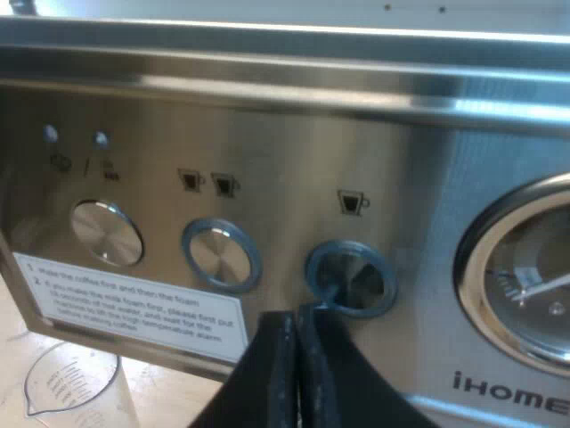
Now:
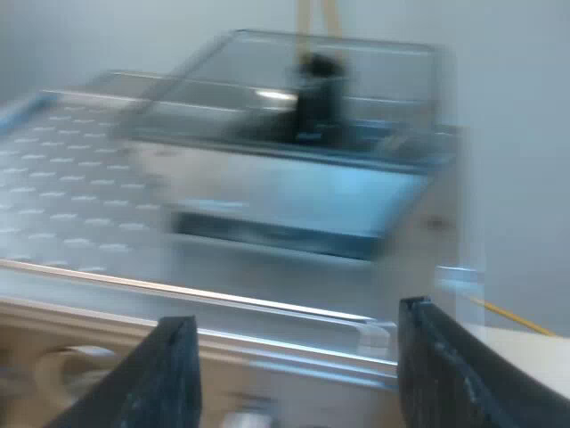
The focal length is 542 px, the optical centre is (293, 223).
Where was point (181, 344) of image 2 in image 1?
on the gripper
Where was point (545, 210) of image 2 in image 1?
out of view
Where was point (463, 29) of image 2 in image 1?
out of view
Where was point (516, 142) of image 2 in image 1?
out of view
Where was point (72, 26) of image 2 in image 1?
out of view
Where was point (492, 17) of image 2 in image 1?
out of view
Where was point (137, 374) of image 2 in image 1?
on the gripper
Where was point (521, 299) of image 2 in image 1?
out of view
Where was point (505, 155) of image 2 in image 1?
out of view
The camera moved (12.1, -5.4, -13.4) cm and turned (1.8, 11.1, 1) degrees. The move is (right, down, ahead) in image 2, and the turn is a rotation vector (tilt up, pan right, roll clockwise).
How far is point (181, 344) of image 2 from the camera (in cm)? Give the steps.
Match in image 1: it moves with the camera, so can't triangulate
Depth by eye ≈ 10.7 cm
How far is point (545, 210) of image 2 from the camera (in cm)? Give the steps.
Match in image 1: out of view, so can't triangulate
Depth by eye ≈ 79.9 cm
